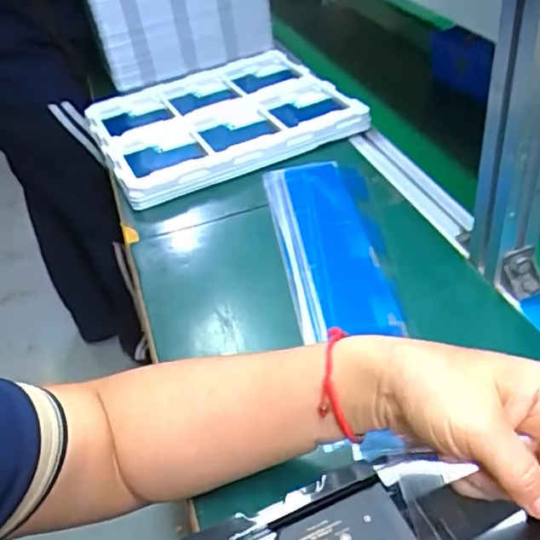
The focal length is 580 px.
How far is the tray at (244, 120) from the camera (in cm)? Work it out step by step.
Opposite edges: (122, 190), (368, 106)
Real size ≈ 35.7 cm
Apparent size = √((368 - 122)² + (190 - 106)²) = 260 px
Distance = focal length · real size / apparent size = 580 · 35.7 / 260 = 79.6 cm
